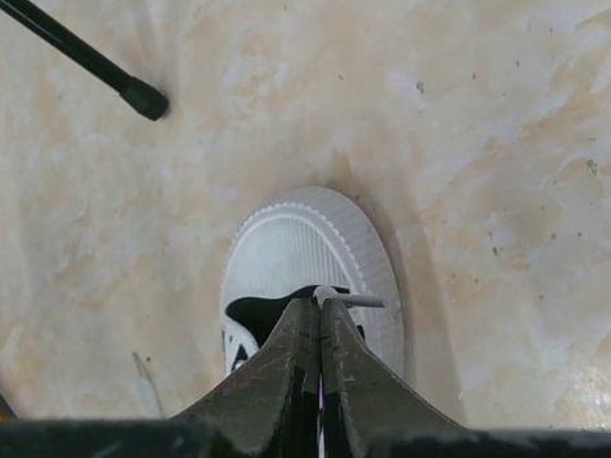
What's the depth of pixel (411, 415) in this frame (mm)? 76
What's the distance from my viewpoint to pixel (81, 130) (mm)? 413
Camera distance of pixel (610, 182) (mm)? 218
Which is farther from the spot the photo was taken from, pixel (498, 148) or pixel (277, 116)? pixel (277, 116)
depth from camera for pixel (65, 434)
Give it in mm. 34
